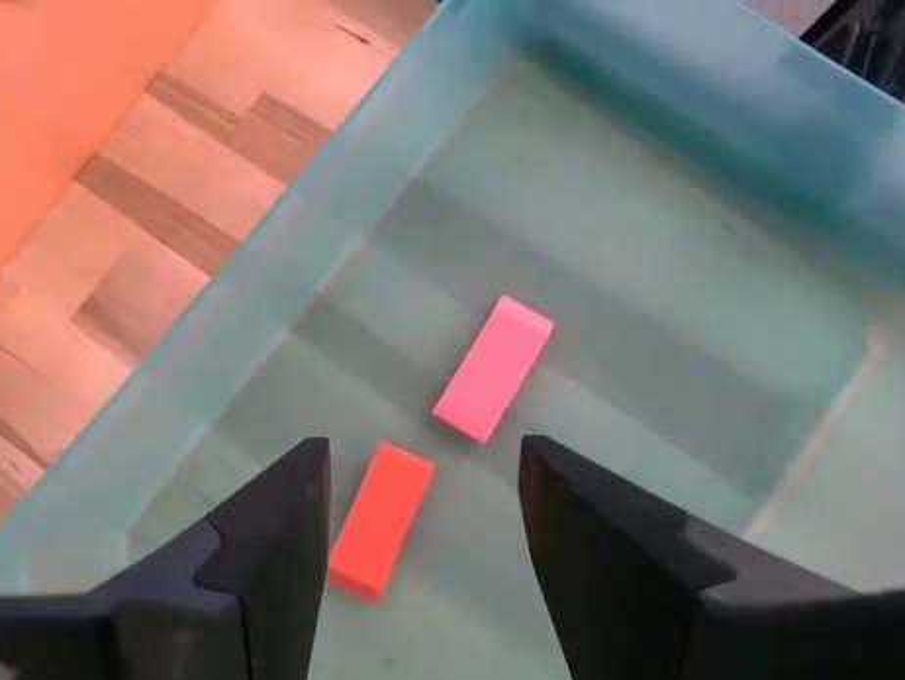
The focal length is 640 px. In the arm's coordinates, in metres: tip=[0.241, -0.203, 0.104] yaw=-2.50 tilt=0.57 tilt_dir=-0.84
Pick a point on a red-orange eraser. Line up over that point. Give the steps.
Red-orange eraser: at (381, 518)
Spot straight below the gripper: (423, 473)
Gap right in the image ≈ -0.014 m
Gap up in the image ≈ -0.014 m
Image right, in the arm's axes = (cos(yaw), sin(yaw)) = (cos(-2.50), sin(-2.50)) = (-0.801, -0.598)
Image up, in the arm's axes = (-sin(yaw), cos(yaw)) = (0.598, -0.801)
Move = gap right * image right + gap up * image up = -0.014 * (-0.801, -0.598) + (-0.014) * (0.598, -0.801) = (0.003, 0.020) m
Goal = tip + move = (0.241, -0.203) + (0.003, 0.020) = (0.244, -0.183) m
Distance to move = sqrt(0.003^2 + 0.020^2) = 0.02022 m
Lined up before the move (within 0.02 m)? 0.02022 >= 0.02, so no
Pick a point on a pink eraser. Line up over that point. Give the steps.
Pink eraser: at (494, 367)
Spot straight below the gripper: (423, 473)
Gap right in the image ≈ 0.026 m
Gap up in the image ≈ 0.036 m
Image right, in the arm's axes = (cos(yaw), sin(yaw)) = (cos(-2.50), sin(-2.50)) = (-0.801, -0.598)
Image up, in the arm's axes = (-sin(yaw), cos(yaw)) = (0.598, -0.801)
Move = gap right * image right + gap up * image up = 0.026 * (-0.801, -0.598) + 0.036 * (0.598, -0.801) = (0.001, -0.044) m
Goal = tip + move = (0.241, -0.203) + (0.001, -0.044) = (0.242, -0.247) m
Distance to move = sqrt(0.001^2 + (-0.044)^2) = 0.044 m
Lined up before the move (within 0.02 m)? 0.044 >= 0.02, so no
